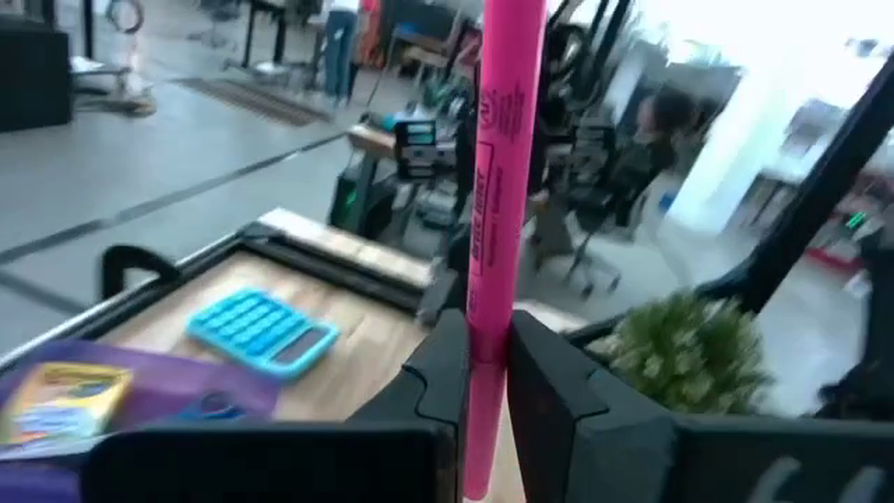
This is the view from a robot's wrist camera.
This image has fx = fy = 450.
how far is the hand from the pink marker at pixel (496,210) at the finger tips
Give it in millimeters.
36 mm
